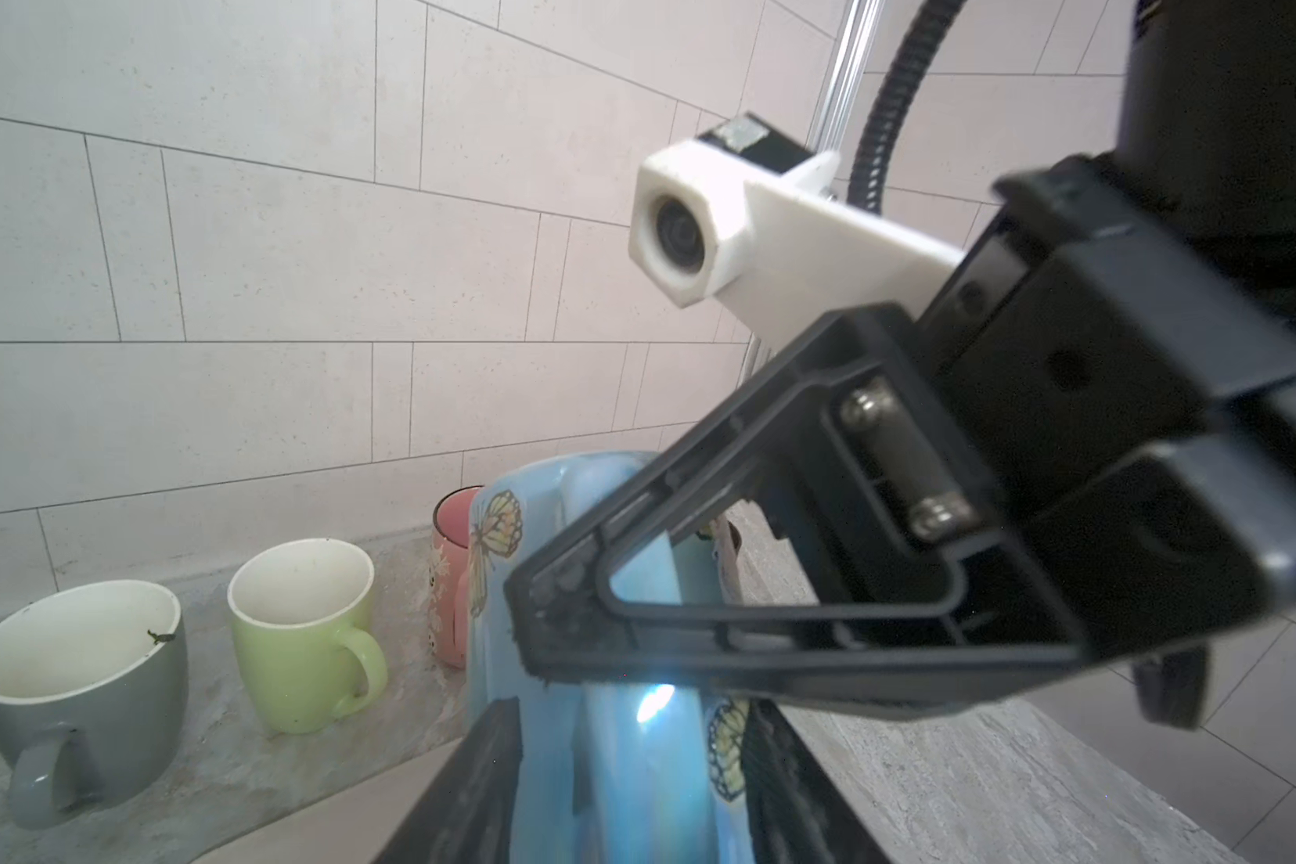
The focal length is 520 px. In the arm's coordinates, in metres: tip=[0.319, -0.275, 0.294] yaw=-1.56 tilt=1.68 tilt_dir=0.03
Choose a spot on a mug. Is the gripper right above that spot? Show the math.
Mug: at (73, 748)
Where the gripper would land: (624, 728)
Error right in the picture: about -0.243 m
Error up in the picture: about 0.126 m (measured in the arm's xy plane; from this camera angle, the point appears below the landing spot)
Picture right, in the arm's axes = (cos(yaw), sin(yaw)) = (cos(-1.56), sin(-1.56)) = (0.011, -1.000)
Picture up, in the arm's axes = (-sin(yaw), cos(yaw)) = (1.000, 0.011)
Move = error right * picture right + error up * picture up = -0.243 * (0.011, -1.000) + 0.126 * (1.000, 0.011) = (0.123, 0.244) m
New position = tip + move = (0.319, -0.275) + (0.123, 0.244) = (0.442, -0.031) m
Length of the move = sqrt(0.123^2 + 0.244^2) = 0.273 m
Lined up (within 0.02 m)? 0.273 >= 0.02, so no
